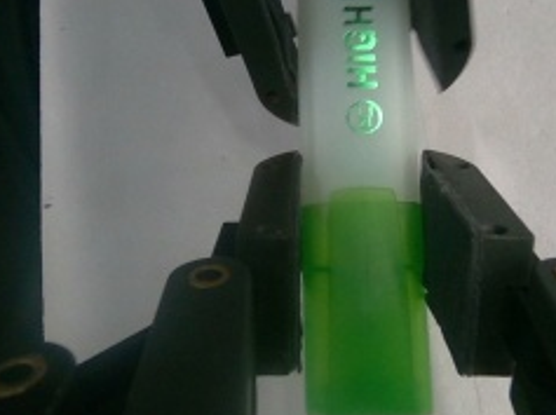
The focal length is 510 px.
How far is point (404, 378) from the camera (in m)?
0.078
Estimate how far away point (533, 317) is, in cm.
6.5
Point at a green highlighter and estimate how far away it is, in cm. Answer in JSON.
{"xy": [367, 364], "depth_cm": 7.8}
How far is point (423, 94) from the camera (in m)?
0.144
